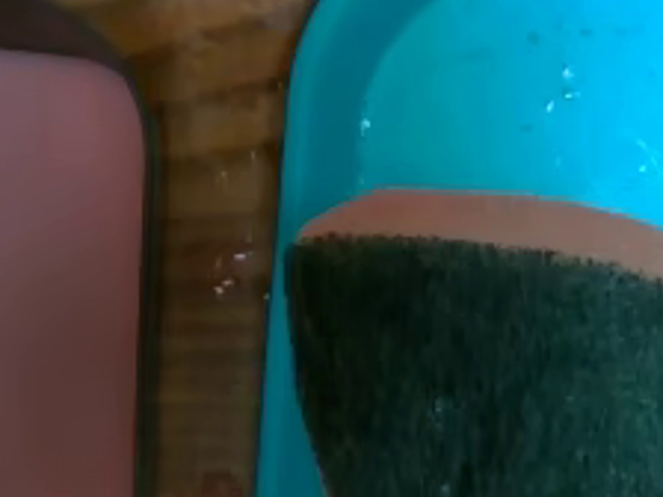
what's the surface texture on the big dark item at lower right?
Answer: It looks rough and fibrous, like short bristles or a scouring pad.
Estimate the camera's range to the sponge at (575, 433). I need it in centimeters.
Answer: 8.3cm
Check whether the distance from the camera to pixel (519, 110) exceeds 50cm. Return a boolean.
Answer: false
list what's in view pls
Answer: A turquoise tray, a dark fuzzy item with an orange-pink edge, a pink item with a dark rim, and a brown wooden surface.
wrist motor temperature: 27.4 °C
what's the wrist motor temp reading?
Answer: 27.4 °C
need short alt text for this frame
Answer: Dark fuzzy item on a turquoise tray
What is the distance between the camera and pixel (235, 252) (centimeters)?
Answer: 21.5cm
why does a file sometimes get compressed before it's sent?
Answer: Compression makes the file smaller, so it transfers faster and uses less bandwidth.
